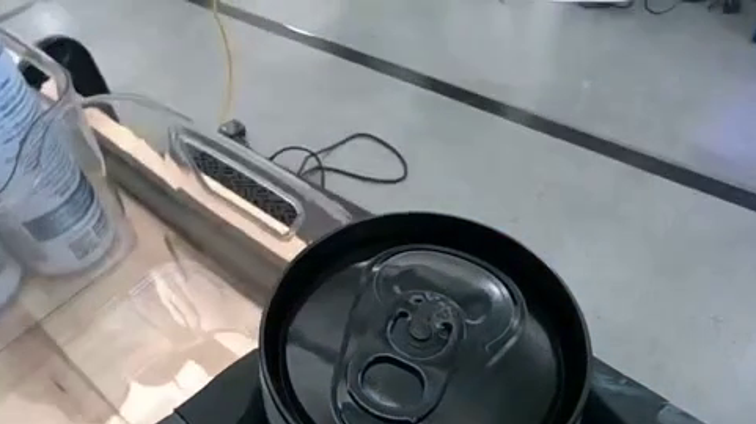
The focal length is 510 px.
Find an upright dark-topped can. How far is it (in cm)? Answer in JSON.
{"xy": [420, 361], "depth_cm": 8.2}
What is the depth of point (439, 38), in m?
1.990
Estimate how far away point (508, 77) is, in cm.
179.1
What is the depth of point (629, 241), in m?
1.311
